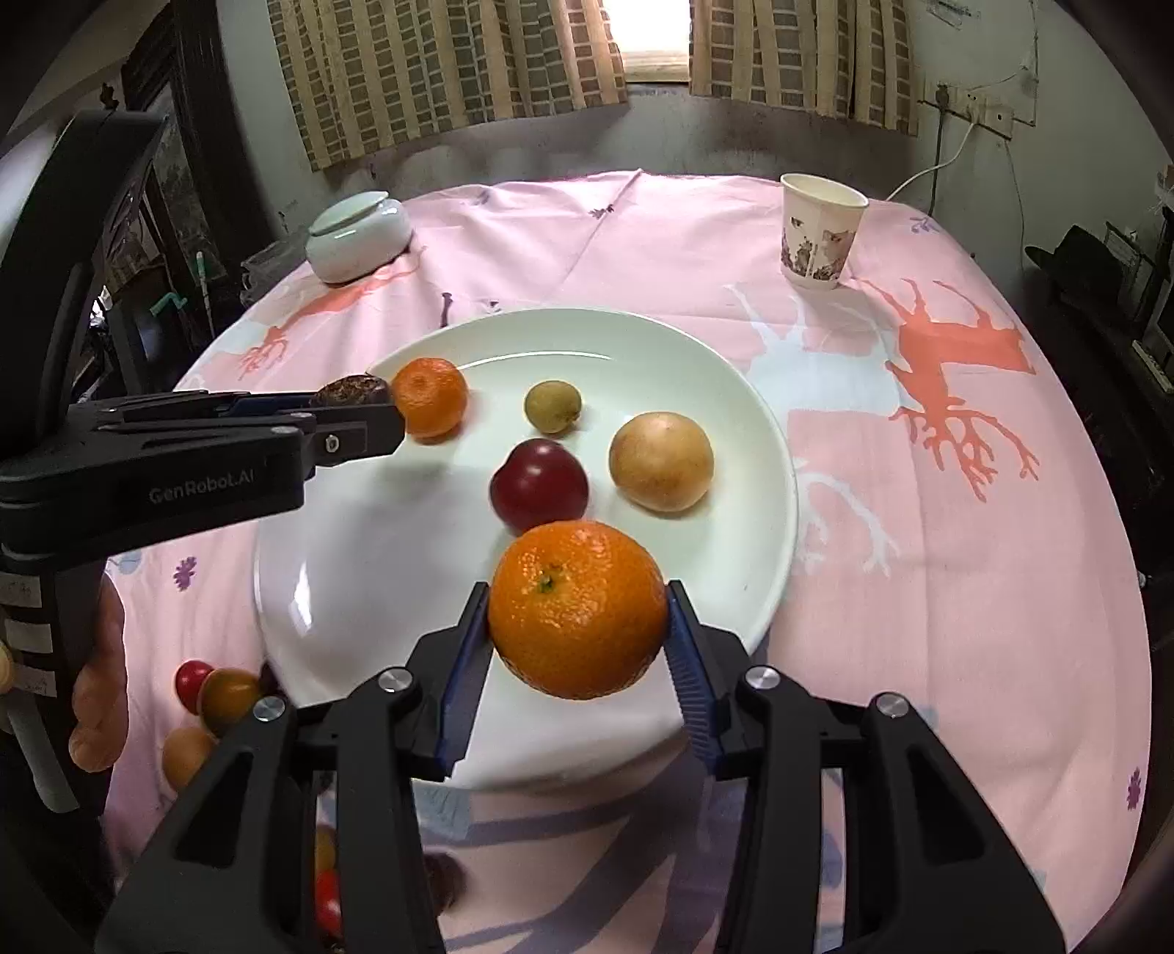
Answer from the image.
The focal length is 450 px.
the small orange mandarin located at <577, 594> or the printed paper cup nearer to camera the small orange mandarin
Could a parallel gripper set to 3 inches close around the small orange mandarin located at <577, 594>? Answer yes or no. yes
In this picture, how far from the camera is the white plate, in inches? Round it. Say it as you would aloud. eight inches
